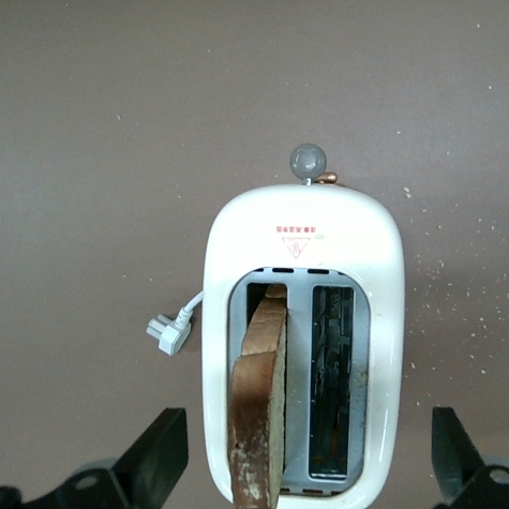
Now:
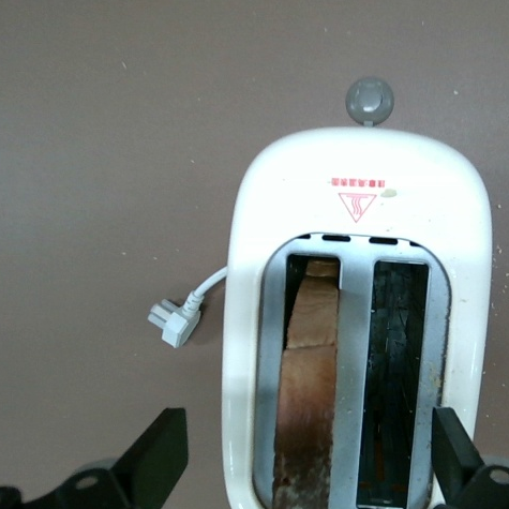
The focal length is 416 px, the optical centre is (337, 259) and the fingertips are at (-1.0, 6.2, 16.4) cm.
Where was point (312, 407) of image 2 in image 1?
[254, 395]
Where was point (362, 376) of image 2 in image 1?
[308, 374]
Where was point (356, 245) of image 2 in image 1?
[298, 275]
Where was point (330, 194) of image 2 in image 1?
[276, 238]
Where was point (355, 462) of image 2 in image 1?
[306, 440]
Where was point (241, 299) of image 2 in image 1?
[213, 318]
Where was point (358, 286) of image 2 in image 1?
[301, 306]
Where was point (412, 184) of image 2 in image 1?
[337, 229]
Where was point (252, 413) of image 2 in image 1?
[225, 405]
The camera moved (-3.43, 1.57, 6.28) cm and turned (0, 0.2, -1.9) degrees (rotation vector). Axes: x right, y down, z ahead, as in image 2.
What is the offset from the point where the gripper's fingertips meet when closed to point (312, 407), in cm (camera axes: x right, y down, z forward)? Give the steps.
Match in image 1: (254, 395)
Lens distortion: small
With the camera's turn undone = (254, 395) rotated by (0, -0.2, 1.9) degrees = (248, 392)
Disparity in x = 248 - 312 = -64 px
Pixels from centre = 248 - 337 = -89 px
Depth = (focal length · move right - pixels from centre · move ahead) / disparity = (416 · (-3.43) - (-89) · 6.28) / (-64) = (-1426.88 - (-558.92)) / (-64) = -867.96 / (-64) = 13.6 cm
Right of the camera = (x - centre x) · depth / focal length = (312 - 337) · 13.6 / 416 = -0.8 cm
Down from the camera = (y - centre y) · depth / focal length = (407 - 259) · 13.6 / 416 = 4.8 cm
Offset = (right, down, depth) - fingertips = (-0.8, 4.8, 13.6) - (-1.0, 6.2, 16.4) = (0.2, -1.4, -2.8) cm
Between the fingers? maybe
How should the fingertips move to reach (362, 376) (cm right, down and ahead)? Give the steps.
Match in image 1: (308, 374)
Lens distortion: small
With the camera's turn undone = (308, 374) rotated by (0, -0.2, 1.9) degrees = (303, 373)
Disparity in x = 303 - 362 = -59 px
Pixels from centre = 303 - 337 = -34 px
Depth = (focal length · move right - pixels from centre · move ahead) / disparity = (416 · (-3.43) - (-34) · 6.28) / (-59) = (-1426.88 - (-213.52)) / (-59) = -1213.36 / (-59) = 20.6 cm
Right of the camera = (x - centre x) · depth / focal length = (362 - 337) · 20.6 / 416 = 1.2 cm
Down from the camera = (y - centre y) · depth / focal length = (376 - 259) · 20.6 / 416 = 5.8 cm
Offset = (right, down, depth) - fingertips = (1.2, 5.8, 20.6) - (-1.0, 6.2, 16.4) = (2.2, -0.4, 4.2) cm
Between the fingers? no
